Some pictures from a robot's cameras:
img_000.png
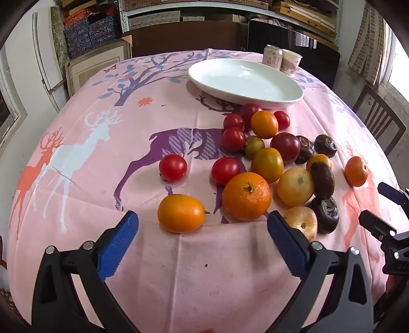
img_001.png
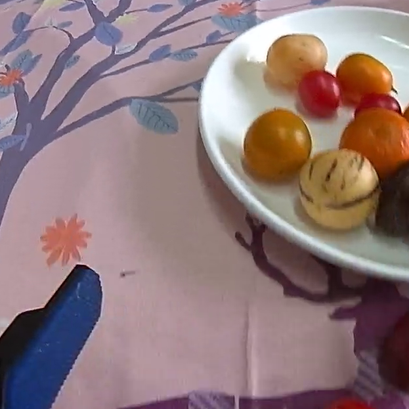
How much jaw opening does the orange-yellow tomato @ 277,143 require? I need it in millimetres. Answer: 38
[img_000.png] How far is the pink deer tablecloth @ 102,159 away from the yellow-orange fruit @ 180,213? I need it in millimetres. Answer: 150
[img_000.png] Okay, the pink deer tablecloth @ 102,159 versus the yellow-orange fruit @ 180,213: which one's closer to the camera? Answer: yellow-orange fruit
